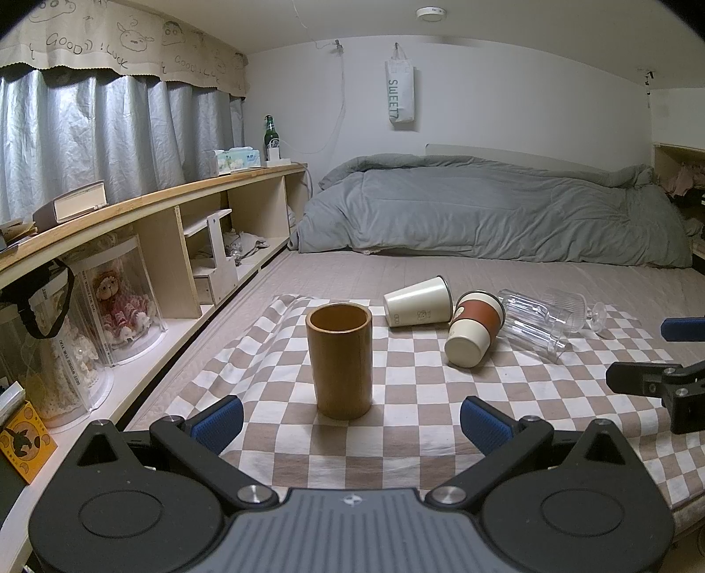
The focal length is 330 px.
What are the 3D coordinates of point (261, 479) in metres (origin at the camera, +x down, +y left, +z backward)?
(0.173, 0.103, -0.328)

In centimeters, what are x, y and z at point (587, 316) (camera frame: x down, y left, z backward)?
(-1.3, -45.5, -52.7)

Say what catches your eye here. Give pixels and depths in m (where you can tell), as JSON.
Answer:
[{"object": "cream cup", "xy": [417, 302], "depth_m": 0.530}, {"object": "brown wooden cup", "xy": [339, 360], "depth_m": 0.338}, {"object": "ribbed stemmed glass", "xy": [569, 304]}, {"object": "grey duvet", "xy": [485, 212], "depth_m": 1.116}, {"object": "brown sleeve", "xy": [480, 310], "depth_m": 0.459}, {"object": "checkered cloth", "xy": [410, 397], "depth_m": 0.407}]

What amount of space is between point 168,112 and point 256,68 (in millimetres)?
683

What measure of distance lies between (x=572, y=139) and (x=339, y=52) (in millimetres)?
1206

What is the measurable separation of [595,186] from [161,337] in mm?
1778

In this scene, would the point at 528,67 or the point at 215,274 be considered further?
the point at 528,67

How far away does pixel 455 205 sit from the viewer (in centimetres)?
113.2

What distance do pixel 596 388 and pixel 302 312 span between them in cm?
52.3

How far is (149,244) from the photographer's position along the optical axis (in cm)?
57.9

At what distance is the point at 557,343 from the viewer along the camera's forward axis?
473mm

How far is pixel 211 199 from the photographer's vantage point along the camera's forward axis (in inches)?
42.54

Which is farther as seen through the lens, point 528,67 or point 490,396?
point 528,67

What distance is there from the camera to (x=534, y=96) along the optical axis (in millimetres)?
1130

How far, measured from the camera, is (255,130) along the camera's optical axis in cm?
136.5

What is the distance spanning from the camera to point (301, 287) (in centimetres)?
88.3

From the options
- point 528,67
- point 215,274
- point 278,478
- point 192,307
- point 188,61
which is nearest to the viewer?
point 278,478

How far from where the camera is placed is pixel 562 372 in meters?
0.419
